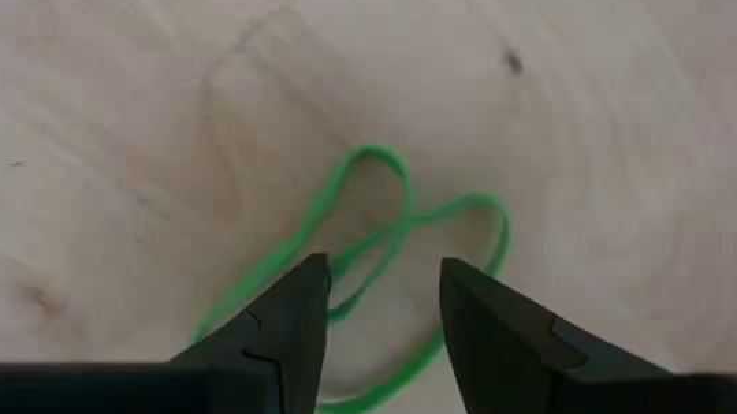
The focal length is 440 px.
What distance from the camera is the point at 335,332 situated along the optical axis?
0.382 feet

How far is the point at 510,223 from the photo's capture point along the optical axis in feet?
0.383

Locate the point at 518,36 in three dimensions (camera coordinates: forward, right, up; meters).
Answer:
(0.107, 0.036, 0.041)

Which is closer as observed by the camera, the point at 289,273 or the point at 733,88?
the point at 289,273

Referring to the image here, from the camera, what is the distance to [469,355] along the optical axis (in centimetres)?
8.9

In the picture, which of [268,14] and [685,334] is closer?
[268,14]

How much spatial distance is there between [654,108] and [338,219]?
3.36 inches

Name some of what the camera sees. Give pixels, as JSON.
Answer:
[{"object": "looped green rubber band", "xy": [402, 227]}]

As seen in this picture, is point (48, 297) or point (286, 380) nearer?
point (286, 380)

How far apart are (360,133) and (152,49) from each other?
0.051 meters

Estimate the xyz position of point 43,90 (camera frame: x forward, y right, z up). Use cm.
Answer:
(9.4, -7.3, 2.6)

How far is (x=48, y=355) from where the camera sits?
108mm

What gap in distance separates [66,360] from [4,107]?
0.063m

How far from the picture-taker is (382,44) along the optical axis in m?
0.103

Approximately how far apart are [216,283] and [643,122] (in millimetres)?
116

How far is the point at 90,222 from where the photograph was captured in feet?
0.335

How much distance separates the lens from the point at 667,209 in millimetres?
122

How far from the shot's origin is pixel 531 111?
0.111m
